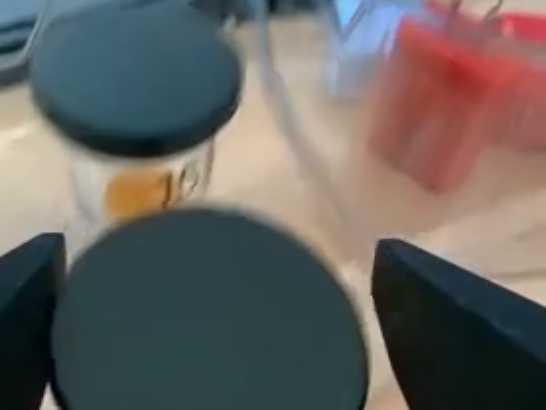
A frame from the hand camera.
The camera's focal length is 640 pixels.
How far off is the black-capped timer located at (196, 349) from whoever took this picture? ~9.0 centimetres
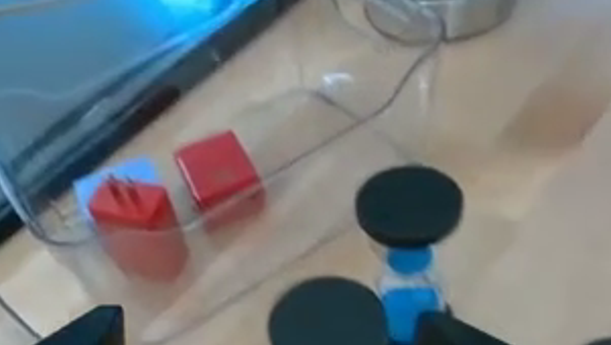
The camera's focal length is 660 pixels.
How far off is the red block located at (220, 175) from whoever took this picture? ~43.4 centimetres
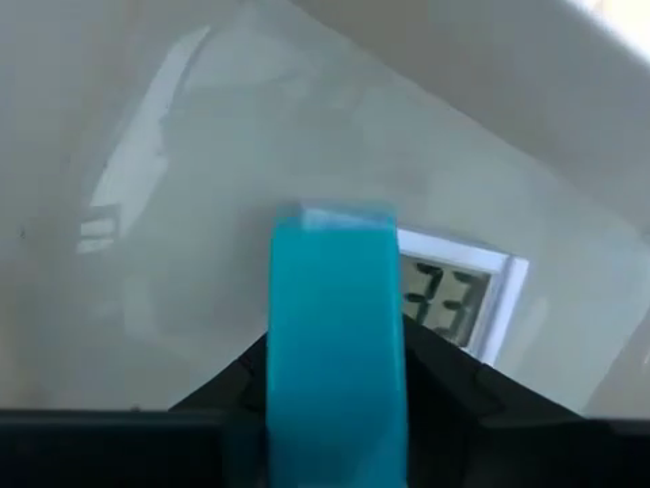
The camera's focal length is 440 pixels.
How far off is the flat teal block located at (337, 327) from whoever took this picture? ~6.2 centimetres
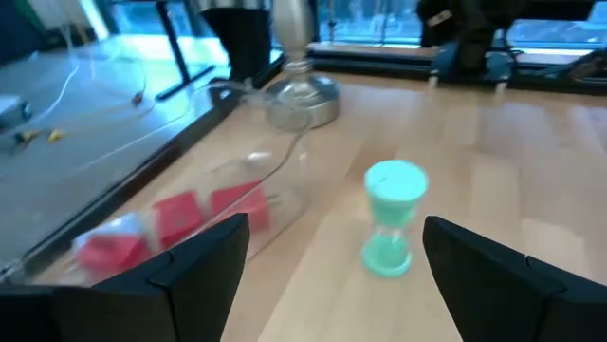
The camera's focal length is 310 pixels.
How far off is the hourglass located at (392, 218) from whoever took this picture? ~22.7 centimetres
